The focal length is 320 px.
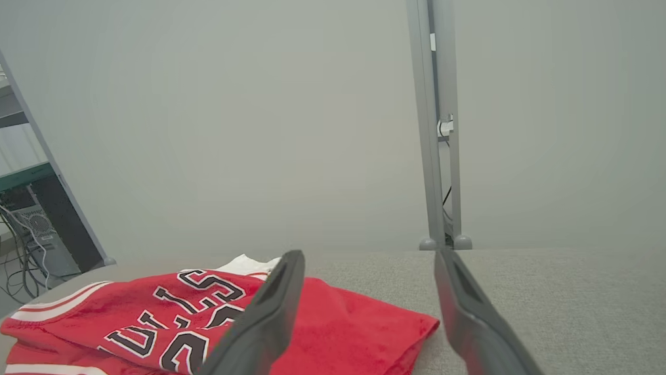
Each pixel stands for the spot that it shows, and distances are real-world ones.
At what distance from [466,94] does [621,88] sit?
0.246m

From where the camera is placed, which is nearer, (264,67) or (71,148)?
(264,67)

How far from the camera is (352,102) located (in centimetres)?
64.8

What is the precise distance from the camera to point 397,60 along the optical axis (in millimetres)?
610

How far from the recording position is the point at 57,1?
696mm

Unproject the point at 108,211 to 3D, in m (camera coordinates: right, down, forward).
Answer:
(-0.570, 0.065, 0.871)

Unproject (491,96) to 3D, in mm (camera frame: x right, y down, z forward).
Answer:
(283, -163, 574)

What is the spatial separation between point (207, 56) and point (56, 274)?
124.4cm

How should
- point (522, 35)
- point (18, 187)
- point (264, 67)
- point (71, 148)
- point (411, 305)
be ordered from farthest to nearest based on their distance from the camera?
point (18, 187) > point (71, 148) > point (264, 67) > point (522, 35) > point (411, 305)

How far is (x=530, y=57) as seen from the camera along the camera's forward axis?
53.8cm

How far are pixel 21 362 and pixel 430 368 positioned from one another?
379mm

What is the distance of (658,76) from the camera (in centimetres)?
47.5

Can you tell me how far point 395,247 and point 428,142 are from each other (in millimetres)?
232

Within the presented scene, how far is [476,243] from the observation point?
648mm

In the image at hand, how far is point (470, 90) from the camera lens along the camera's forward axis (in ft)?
1.918

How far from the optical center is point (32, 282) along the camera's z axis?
1297mm

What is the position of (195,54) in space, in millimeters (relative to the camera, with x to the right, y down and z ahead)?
(-264, -256, 691)

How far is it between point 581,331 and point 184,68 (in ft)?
2.524

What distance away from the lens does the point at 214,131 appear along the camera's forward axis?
0.736 metres

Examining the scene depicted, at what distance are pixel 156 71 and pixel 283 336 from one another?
0.765 m

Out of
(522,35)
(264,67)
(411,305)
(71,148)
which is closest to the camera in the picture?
(411,305)

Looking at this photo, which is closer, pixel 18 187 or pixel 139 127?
pixel 139 127

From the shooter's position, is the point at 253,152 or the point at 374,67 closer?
the point at 374,67
